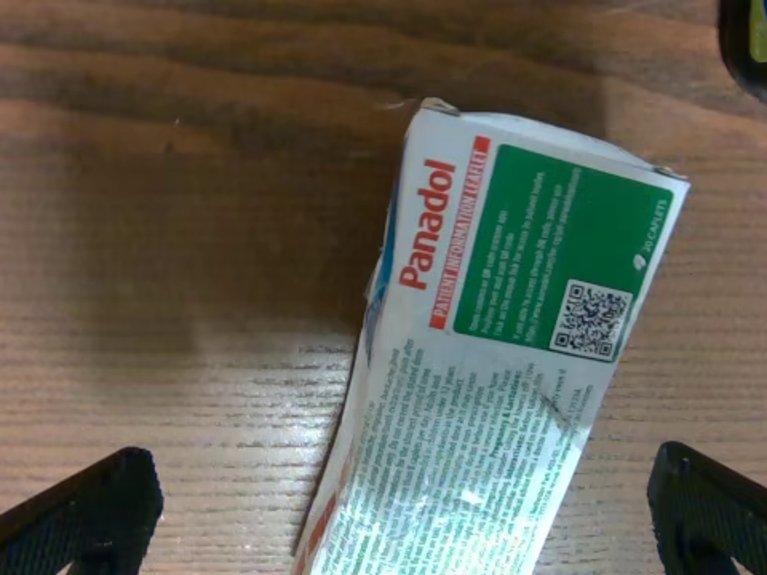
Measured from the fingertips, the box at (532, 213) is 5.3 centimetres away.
